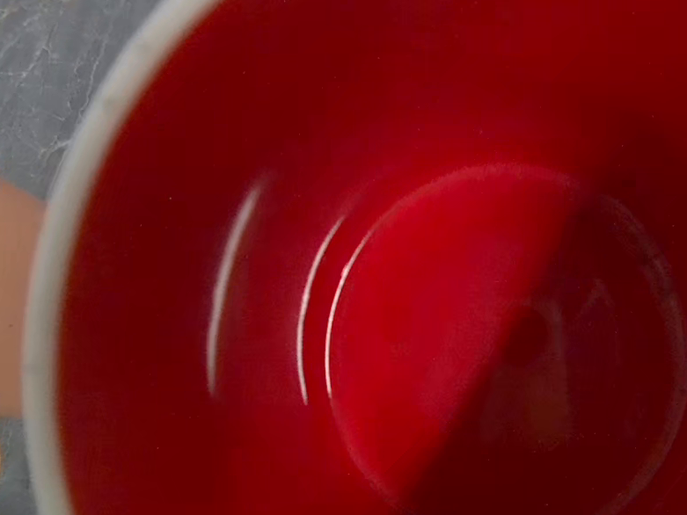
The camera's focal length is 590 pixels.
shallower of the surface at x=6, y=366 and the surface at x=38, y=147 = surface at x=6, y=366
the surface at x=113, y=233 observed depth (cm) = 6.7
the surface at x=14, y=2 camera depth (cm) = 40.8
